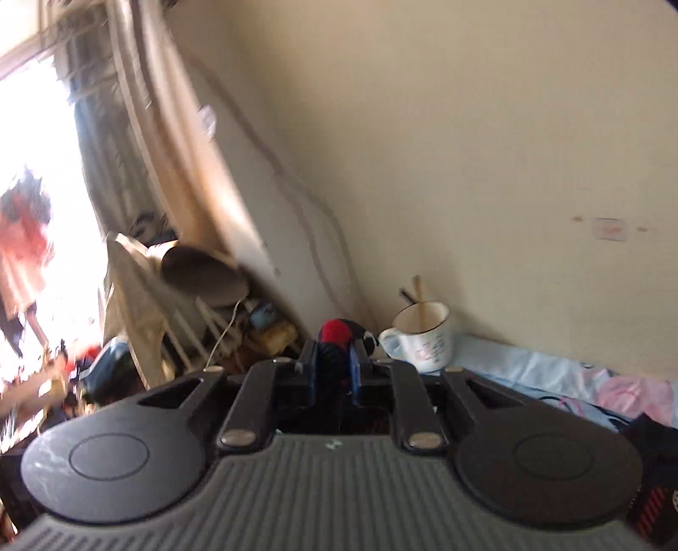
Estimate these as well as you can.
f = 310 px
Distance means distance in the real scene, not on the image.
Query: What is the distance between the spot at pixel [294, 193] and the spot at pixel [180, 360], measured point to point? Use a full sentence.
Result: The real-world distance between the spot at pixel [294, 193] and the spot at pixel [180, 360] is approximately 19 inches.
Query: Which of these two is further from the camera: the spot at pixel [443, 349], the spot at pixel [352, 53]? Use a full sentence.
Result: In this photo, of the spot at pixel [443, 349] and the spot at pixel [352, 53], the more distant one is the spot at pixel [443, 349].
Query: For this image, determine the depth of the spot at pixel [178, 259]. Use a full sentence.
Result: Along the camera's viewing axis, the spot at pixel [178, 259] is 28 inches out.
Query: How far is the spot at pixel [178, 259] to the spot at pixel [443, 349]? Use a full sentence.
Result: The actual distance between the spot at pixel [178, 259] and the spot at pixel [443, 349] is close to 25 inches.
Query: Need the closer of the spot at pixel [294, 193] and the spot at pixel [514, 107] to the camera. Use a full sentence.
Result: Comparing the spot at pixel [294, 193] and the spot at pixel [514, 107], the smaller distance from the camera belongs to the spot at pixel [514, 107].
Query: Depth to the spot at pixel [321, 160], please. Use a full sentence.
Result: The spot at pixel [321, 160] sits 25 inches from the camera.
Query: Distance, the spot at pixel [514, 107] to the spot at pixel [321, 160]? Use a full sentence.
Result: The spot at pixel [321, 160] lies at a distance from the spot at pixel [514, 107] of about 17 inches.
